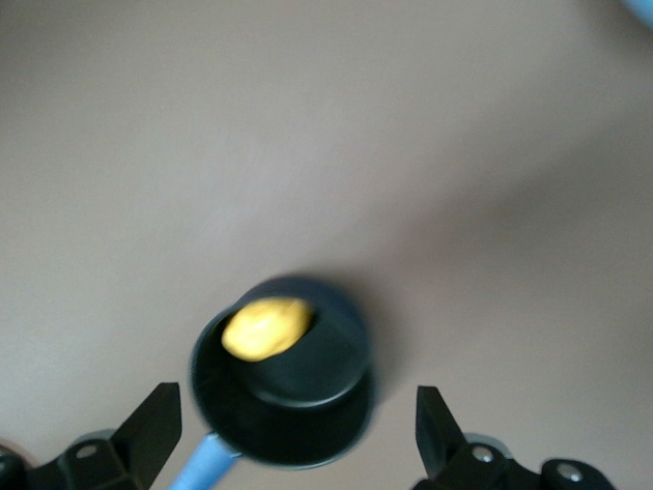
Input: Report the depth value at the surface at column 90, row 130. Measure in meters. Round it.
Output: 0.41 meters.
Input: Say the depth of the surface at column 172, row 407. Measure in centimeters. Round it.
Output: 14 centimeters.
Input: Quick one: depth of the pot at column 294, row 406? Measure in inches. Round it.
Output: 17 inches.
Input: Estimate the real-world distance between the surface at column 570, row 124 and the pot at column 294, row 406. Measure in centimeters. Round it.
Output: 39 centimeters.
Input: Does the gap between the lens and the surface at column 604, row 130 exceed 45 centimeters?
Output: No.
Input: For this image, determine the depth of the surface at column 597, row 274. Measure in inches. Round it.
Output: 15 inches.
